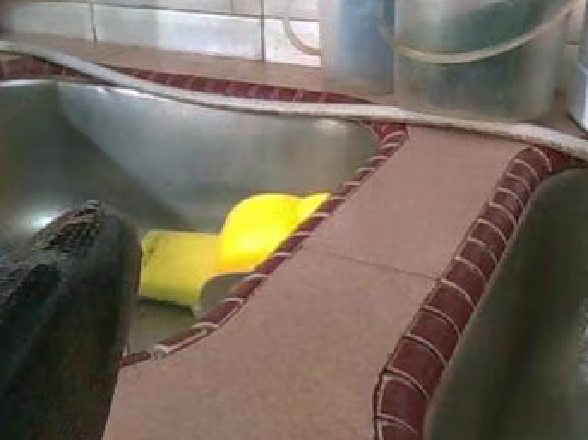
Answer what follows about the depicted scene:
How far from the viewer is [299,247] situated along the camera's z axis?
298mm

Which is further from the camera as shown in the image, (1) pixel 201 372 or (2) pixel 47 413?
(1) pixel 201 372

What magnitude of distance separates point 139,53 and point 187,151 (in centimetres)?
12.8

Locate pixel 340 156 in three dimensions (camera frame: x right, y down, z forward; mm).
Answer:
(31, -42, 456)

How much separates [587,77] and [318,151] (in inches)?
6.85

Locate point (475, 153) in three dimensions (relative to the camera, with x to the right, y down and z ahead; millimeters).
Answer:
(101, -37, 382)

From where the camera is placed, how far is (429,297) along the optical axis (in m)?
0.261

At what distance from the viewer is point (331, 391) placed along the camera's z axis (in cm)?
21.6

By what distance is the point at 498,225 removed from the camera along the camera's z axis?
31.4 centimetres

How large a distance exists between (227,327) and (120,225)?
0.155 meters

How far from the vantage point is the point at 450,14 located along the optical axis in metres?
0.379

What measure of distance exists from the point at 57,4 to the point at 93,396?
641mm

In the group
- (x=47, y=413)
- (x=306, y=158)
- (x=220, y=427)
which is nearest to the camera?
(x=47, y=413)

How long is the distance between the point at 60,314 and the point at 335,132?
39.3 cm

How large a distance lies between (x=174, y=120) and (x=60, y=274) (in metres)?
0.464

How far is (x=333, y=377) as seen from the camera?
0.221 meters

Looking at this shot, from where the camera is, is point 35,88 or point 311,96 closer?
point 311,96

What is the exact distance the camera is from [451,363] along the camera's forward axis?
0.244 m

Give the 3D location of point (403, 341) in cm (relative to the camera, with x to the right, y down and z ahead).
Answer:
(3.8, 4.2, 23.7)

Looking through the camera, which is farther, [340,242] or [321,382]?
[340,242]

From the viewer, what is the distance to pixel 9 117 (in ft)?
1.909

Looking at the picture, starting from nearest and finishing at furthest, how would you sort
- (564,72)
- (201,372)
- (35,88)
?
(201,372)
(564,72)
(35,88)

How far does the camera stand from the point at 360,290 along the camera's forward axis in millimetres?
266
